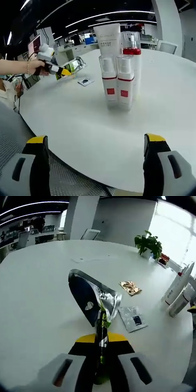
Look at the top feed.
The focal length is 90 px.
Q1. In three-dimensional space, how far apart are the tall white tube at pixel (108, 38) and the spot at pixel (143, 112)? A rough figure will do. Reply in plain English.
A1. 18cm

Q2. Not the pixel distance, the real one: how far is the spot at pixel (37, 57) from the spot at pixel (95, 58)? A rough figure will do. Reply in plain English.
A2. approx 46cm

Q3. Compute the norm of the vector from the spot at pixel (138, 112) to the spot at pixel (79, 151). A rough figure will do. Reply in plain English.
A3. About 15cm, straight-line.

Q4. Please estimate how far the spot at pixel (66, 149) lies from the spot at pixel (142, 162). A rough figure will do. Reply in plain English.
A4. Approximately 14cm.

Q5. Let me know the depth of the tall white tube at pixel (108, 38). A rough figure will do. Reply in plain English.
A5. Its depth is about 15cm.

Q6. Which sits further from the lens, the spot at pixel (95, 58) or the spot at pixel (37, 57)? Reply in plain English.
A6. The spot at pixel (95, 58), by depth.

